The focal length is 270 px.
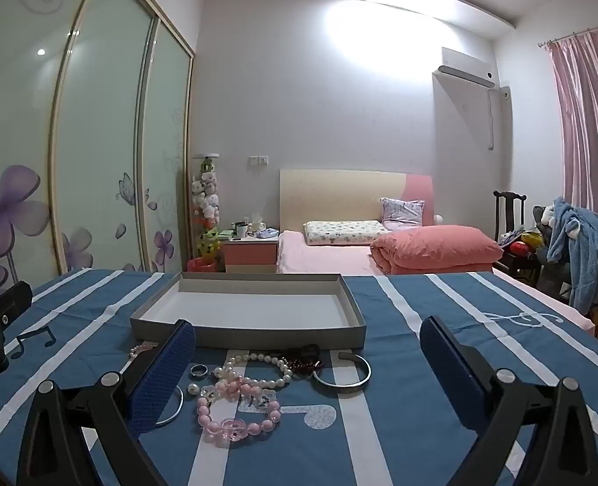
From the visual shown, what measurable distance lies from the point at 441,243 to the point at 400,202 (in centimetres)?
109.5

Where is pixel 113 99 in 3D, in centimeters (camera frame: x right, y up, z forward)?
(-103.5, 78.7, 107.5)

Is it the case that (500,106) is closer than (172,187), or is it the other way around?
(172,187)

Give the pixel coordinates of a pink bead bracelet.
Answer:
(238, 414)

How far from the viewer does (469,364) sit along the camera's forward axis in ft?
0.215

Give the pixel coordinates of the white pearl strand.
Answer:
(261, 370)

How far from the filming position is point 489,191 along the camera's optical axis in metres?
2.439

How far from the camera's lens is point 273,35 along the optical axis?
2.045 metres

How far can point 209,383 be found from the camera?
0.258 metres

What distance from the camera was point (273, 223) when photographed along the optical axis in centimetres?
244.0

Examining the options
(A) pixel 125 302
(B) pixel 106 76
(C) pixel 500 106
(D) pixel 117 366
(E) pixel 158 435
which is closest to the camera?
(E) pixel 158 435

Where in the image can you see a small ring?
(199, 370)

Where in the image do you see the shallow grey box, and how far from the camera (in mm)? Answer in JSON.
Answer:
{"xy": [247, 334], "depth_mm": 312}

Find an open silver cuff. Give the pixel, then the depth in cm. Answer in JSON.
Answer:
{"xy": [344, 373], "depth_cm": 27.8}

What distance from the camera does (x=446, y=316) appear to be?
1.279 ft

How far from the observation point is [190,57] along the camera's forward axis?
1957mm

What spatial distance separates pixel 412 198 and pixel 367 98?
1033 millimetres

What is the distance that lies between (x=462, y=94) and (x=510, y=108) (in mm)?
676

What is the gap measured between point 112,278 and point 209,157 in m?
1.841

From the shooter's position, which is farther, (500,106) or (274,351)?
(500,106)

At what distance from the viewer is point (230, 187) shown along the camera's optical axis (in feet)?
7.744

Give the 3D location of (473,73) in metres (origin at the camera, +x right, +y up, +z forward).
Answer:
(1.844, 1.821, 2.018)
